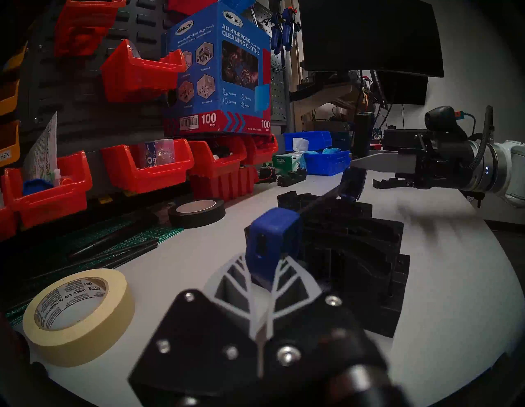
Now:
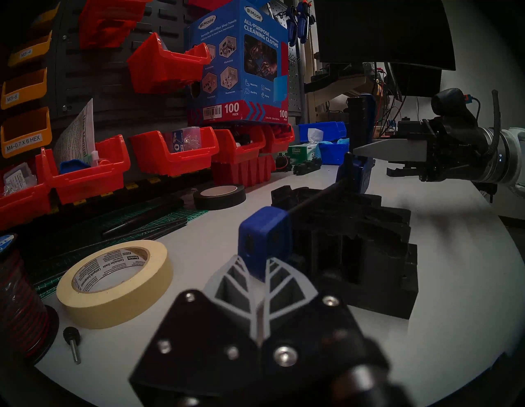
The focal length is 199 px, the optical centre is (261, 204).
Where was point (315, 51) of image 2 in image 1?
[301, 59]
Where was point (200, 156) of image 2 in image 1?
[172, 171]
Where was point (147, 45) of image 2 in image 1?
[118, 52]
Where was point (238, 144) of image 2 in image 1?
[216, 157]
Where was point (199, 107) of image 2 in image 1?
[176, 117]
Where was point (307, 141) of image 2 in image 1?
[292, 151]
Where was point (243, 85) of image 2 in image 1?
[220, 94]
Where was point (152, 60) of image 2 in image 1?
[123, 68]
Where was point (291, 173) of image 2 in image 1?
[275, 184]
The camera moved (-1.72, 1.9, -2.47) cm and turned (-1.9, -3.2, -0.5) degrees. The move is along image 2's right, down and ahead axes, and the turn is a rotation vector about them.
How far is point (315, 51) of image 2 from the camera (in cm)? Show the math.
Same point in image 1: (301, 59)
Lens distortion: too large to triangulate
Depth ≈ 108.2 cm
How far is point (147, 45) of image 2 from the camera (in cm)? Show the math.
Same point in image 1: (118, 52)
Lens distortion: too large to triangulate
Depth ≈ 28.4 cm
